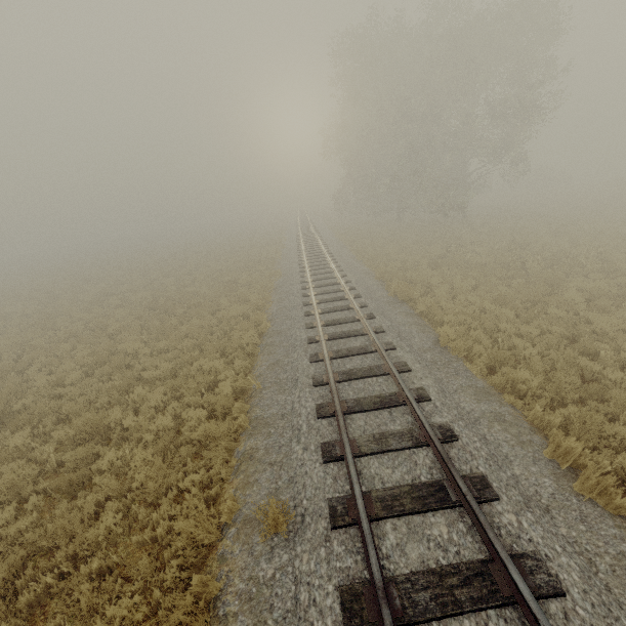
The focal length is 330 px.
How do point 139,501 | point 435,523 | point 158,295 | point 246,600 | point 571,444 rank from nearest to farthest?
point 246,600 → point 435,523 → point 571,444 → point 139,501 → point 158,295

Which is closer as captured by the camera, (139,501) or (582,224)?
(139,501)

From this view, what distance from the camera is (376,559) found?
4.00 meters

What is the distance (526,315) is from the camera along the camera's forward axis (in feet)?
34.7

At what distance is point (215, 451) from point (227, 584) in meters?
2.98

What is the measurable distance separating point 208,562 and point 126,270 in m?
29.5

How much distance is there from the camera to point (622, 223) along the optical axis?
20.4 m

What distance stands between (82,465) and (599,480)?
9.82 metres

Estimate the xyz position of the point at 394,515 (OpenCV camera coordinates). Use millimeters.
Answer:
(1187, 2933, 4685)

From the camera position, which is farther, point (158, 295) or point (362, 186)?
point (362, 186)

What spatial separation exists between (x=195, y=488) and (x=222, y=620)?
2.34m

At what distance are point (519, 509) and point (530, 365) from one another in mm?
4679

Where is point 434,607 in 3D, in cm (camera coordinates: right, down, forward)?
(137, 330, 362)

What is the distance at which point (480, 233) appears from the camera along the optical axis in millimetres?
23745

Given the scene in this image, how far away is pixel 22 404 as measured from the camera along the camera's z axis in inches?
389

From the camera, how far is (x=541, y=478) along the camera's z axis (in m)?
5.11

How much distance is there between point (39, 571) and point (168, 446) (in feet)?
8.94

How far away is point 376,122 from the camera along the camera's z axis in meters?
27.9

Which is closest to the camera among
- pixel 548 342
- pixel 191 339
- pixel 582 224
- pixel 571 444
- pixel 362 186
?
pixel 571 444

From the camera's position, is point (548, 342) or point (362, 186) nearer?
point (548, 342)

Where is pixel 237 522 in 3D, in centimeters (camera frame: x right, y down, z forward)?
(-122, 338, 528)

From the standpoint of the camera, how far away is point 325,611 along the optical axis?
379 cm
